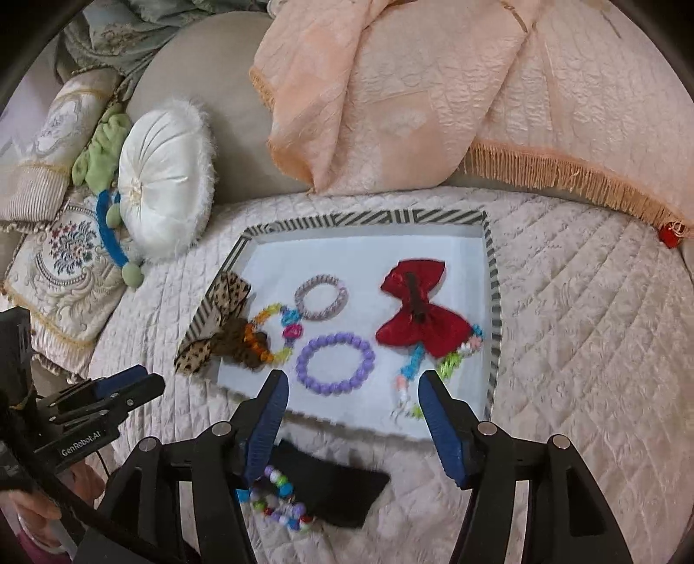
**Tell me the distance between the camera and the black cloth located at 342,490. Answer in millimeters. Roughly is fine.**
149 mm

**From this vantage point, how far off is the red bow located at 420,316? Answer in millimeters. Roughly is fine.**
219 mm

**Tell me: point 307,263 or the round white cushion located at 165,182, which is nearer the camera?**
point 307,263

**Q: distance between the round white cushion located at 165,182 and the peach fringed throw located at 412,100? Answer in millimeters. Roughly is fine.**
453 mm

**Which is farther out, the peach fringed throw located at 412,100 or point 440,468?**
the peach fringed throw located at 412,100

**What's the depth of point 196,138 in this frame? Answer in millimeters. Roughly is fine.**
374 mm

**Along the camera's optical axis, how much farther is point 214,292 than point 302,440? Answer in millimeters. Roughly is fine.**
74 mm

